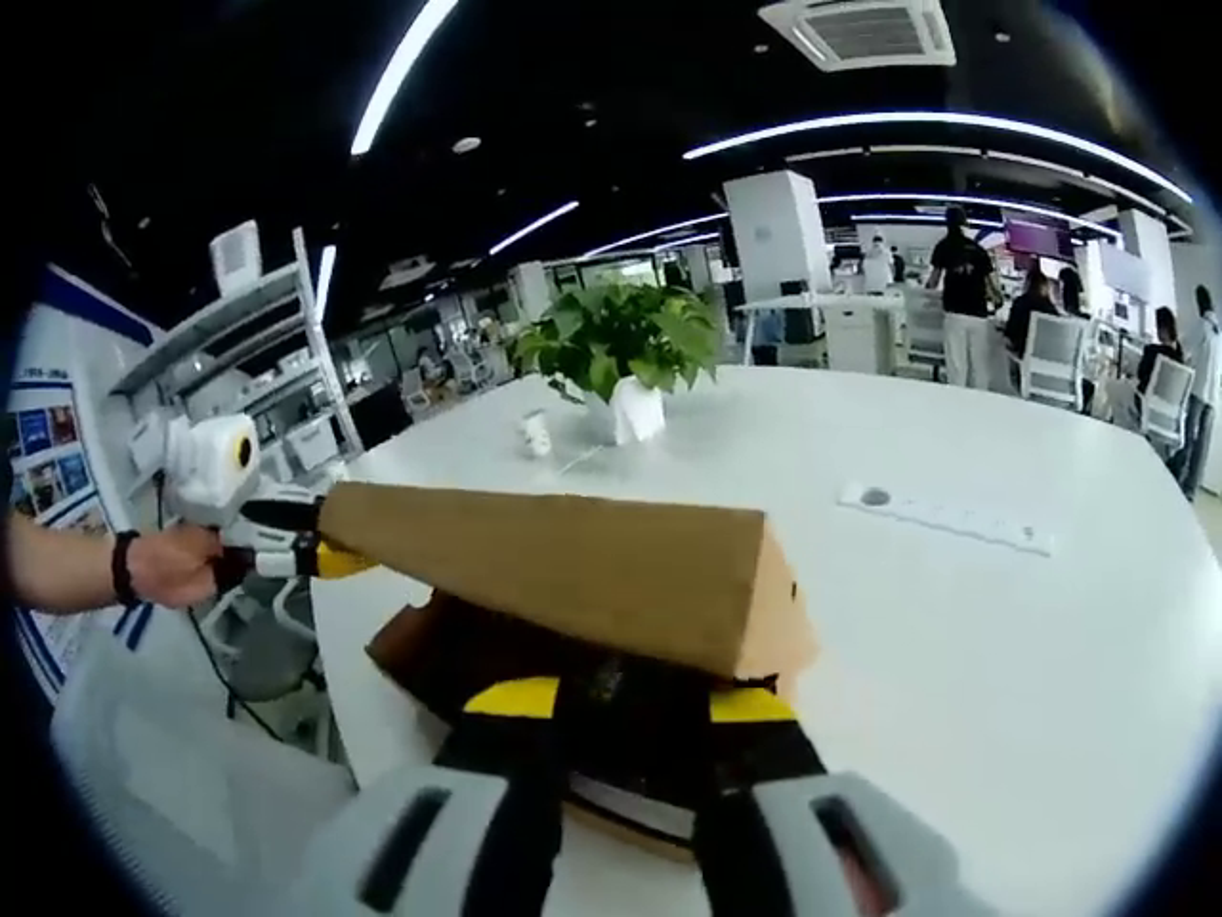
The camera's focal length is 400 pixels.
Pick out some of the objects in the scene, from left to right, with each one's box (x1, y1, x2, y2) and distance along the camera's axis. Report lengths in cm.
1. ceiling air conditioner: [378, 254, 435, 290]; 459.9 cm
2. white office chair: [401, 367, 432, 415]; 462.9 cm
3. white office chair: [449, 350, 491, 390]; 483.9 cm
4. green potted plant: [514, 285, 720, 445]; 62.1 cm
5. white cup: [519, 409, 552, 458]; 77.6 cm
6. white cabinet: [823, 306, 894, 374]; 252.5 cm
7. white office chair: [905, 302, 945, 380]; 211.2 cm

